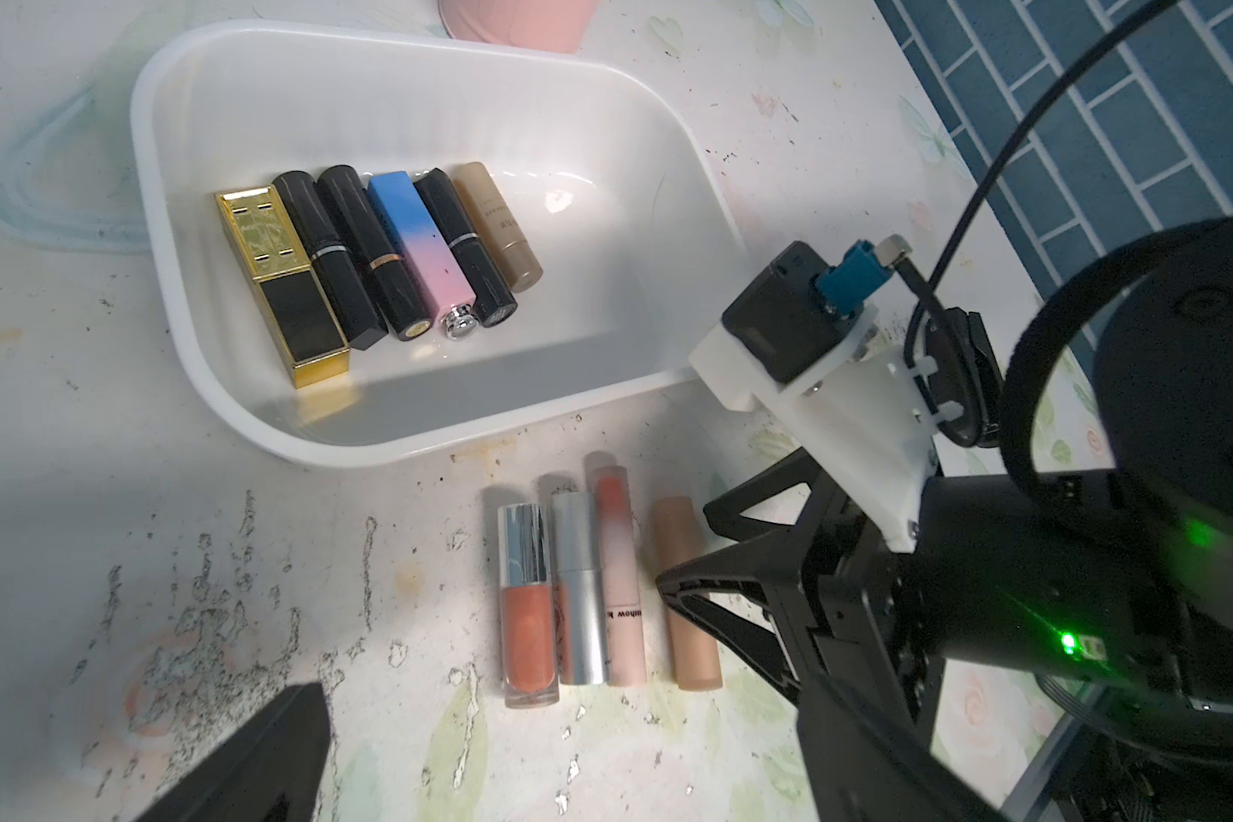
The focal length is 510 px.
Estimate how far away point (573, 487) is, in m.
0.26
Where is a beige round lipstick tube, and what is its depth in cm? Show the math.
Position in the image: (484, 207)
Edge pixels: (461, 166), (531, 286)
Span in pixels = √((531 − 461)² + (286 − 166)²) = 139 px
True span ≈ 7.0 cm
Distance = focal length × true span ÷ span in pixels = 510 × 7.0 ÷ 139 = 25.7 cm
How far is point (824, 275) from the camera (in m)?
0.16
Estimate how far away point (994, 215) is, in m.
0.57
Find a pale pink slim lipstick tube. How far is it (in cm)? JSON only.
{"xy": [610, 480], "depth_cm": 24.7}
